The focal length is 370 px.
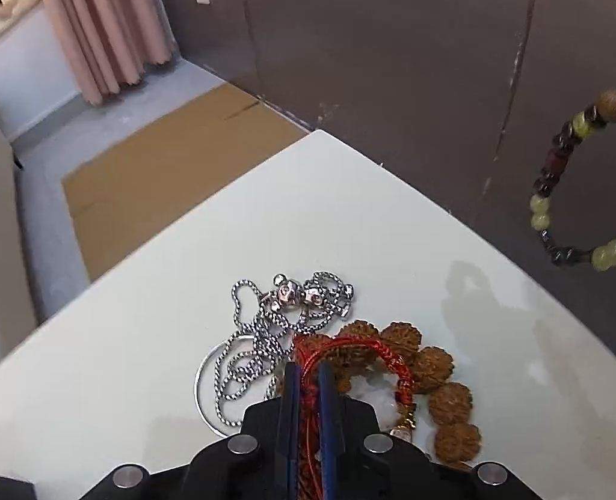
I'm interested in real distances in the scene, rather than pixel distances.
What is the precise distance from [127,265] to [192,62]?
1.506 metres

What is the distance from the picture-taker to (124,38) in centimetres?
113.9

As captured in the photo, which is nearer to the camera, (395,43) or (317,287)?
(317,287)

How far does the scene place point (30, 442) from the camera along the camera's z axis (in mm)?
148

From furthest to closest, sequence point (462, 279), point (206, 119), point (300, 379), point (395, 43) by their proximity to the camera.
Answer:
point (206, 119) → point (395, 43) → point (462, 279) → point (300, 379)

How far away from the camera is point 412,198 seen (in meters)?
0.214

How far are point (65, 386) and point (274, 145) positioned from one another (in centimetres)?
89.0

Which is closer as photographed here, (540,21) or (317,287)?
(317,287)

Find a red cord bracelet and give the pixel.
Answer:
(357, 347)

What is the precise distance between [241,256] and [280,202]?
0.043m

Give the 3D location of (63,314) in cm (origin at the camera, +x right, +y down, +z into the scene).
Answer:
(-15.8, 3.8, 19.8)

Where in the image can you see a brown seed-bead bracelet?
(450, 402)

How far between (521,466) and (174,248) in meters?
0.222

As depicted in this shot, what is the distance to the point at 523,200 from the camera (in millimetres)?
543

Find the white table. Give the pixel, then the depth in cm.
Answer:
[113,351], 18.0 cm

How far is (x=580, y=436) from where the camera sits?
122mm

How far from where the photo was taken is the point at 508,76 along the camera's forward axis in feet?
1.428

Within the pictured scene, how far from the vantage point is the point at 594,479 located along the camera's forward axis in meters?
0.108

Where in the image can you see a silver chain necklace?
(272,324)

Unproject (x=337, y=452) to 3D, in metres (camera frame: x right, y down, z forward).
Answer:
(0.007, 0.046, 0.075)

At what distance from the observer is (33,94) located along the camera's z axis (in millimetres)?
1133
